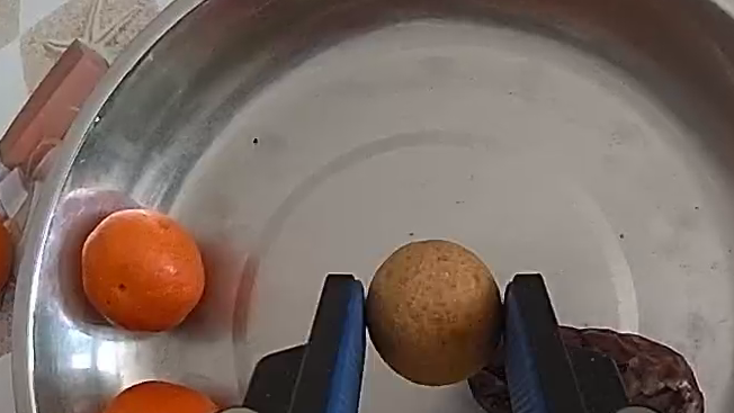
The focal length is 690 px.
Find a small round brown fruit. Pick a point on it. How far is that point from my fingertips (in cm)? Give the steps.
Where the fingertips would meet: at (431, 309), depth ≈ 12.9 cm
Small round brown fruit: at (431, 297), depth ≈ 11.7 cm
Forward = object depth − fingertip depth = 11.7 − 12.9 = -1.2 cm
Right of the fingertips ≈ 0.0 cm
Down from the fingertips ≈ -0.6 cm
Distance = √(forward² + right² + down²) = √((-1.2)² + 0.0² + (-0.6)²) = 1.3 cm
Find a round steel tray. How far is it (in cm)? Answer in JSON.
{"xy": [513, 79], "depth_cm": 19.6}
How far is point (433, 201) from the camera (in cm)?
19.1
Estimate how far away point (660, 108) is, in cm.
18.1
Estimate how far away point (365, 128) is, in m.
0.203
